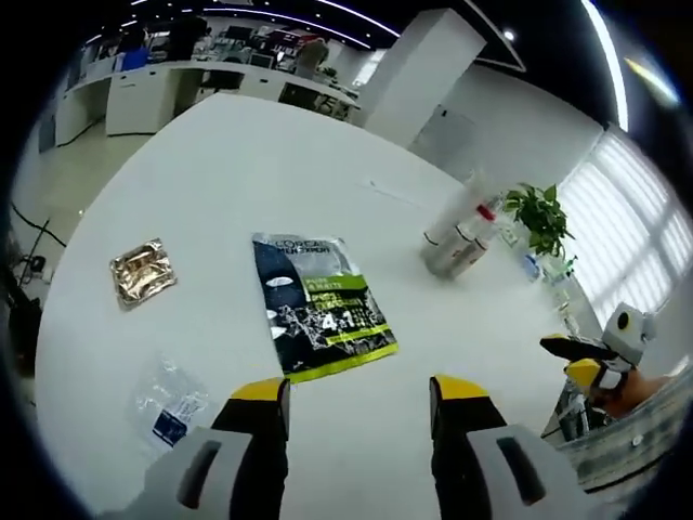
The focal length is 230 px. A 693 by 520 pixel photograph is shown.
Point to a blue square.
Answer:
(169, 427)

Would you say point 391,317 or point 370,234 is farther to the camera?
point 370,234

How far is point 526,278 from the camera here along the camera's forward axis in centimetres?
70.6

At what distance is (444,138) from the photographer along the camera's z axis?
2.69m

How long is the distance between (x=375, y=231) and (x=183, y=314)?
0.910 ft

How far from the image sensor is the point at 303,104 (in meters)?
2.62

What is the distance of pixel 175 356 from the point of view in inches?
4.59

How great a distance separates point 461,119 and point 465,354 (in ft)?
11.17

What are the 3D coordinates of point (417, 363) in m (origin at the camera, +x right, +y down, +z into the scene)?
(0.064, 0.094, 0.223)

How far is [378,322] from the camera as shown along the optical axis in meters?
0.23

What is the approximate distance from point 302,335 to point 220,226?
142 millimetres

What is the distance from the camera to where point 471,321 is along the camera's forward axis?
32.2 centimetres

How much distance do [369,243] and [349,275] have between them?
7.8 cm

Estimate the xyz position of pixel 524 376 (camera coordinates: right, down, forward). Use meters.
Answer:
(0.313, 0.190, 0.308)

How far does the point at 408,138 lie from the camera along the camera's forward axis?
2.48 m

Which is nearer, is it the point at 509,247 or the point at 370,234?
the point at 370,234

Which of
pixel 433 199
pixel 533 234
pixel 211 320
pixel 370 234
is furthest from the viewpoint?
pixel 533 234

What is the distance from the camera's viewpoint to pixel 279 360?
16.1 cm
